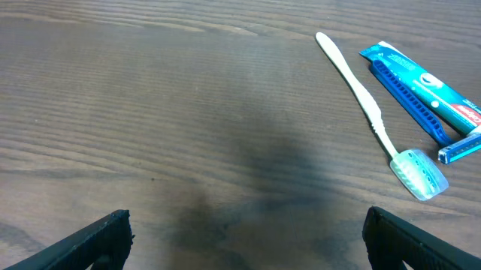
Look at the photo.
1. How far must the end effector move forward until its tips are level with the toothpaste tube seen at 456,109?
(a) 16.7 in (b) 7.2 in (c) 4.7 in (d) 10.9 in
c
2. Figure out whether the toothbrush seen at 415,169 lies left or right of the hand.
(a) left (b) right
b
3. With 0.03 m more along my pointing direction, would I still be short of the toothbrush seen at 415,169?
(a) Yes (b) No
a
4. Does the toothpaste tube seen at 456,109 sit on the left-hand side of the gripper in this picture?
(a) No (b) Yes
a
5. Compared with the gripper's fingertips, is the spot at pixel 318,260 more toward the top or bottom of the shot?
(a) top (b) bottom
b
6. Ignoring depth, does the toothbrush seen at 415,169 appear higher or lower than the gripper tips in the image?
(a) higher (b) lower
a
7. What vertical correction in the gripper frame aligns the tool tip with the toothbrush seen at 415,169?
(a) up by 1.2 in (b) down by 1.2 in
b
